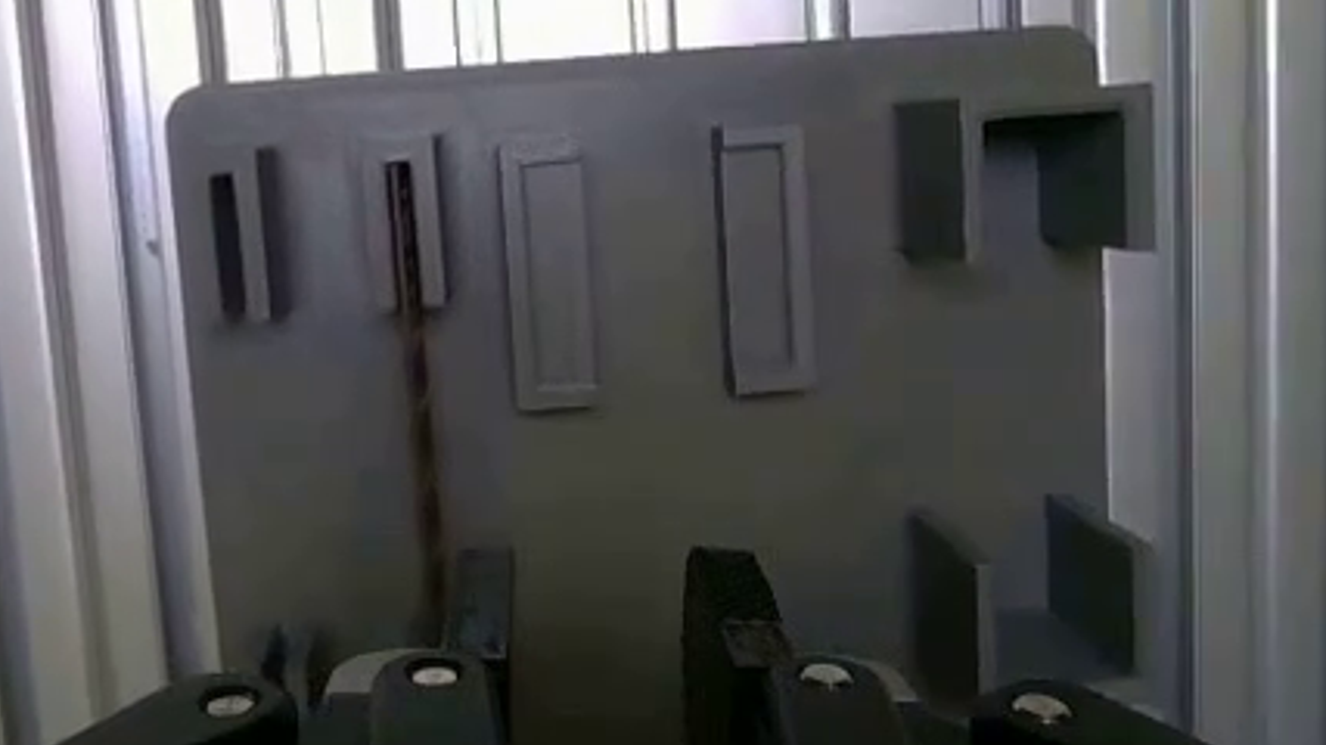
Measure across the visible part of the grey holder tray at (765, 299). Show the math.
Physical size ≈ 20.5 cm
Edges: (205, 509), (1103, 445)
Size in pixels = sqrt((1103 - 205)^2 + (509 - 445)^2) = 900 px
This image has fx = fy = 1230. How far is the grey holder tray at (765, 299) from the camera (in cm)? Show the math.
Distance = focal length * physical size / size in pixels = 1230 * 20.5 / 900 = 28.0 cm
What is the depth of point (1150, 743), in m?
0.104
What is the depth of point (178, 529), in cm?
28.4
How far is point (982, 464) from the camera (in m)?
0.278
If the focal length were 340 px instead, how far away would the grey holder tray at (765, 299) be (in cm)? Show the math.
Distance = focal length * physical size / size in pixels = 340 * 20.5 / 900 = 7.7 cm
